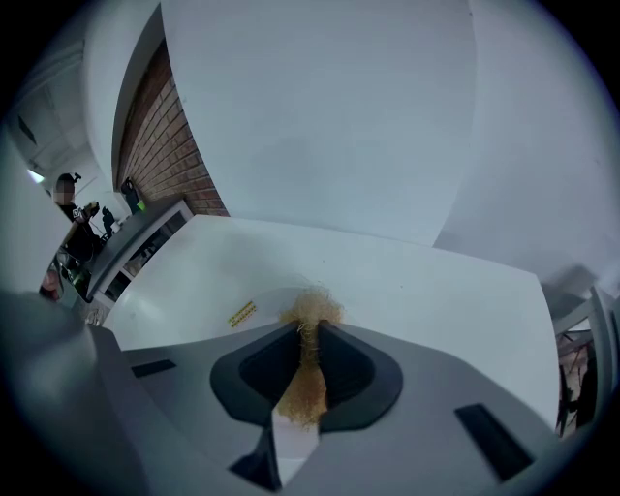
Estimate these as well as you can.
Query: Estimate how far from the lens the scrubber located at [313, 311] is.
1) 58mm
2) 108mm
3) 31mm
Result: 2
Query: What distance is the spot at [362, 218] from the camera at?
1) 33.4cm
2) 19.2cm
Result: 2
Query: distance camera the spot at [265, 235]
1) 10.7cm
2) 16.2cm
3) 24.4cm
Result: 3
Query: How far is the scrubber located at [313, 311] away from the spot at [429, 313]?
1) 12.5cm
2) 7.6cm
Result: 1
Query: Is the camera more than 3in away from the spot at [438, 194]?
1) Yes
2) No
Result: 1
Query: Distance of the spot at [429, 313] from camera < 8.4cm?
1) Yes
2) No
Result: 2
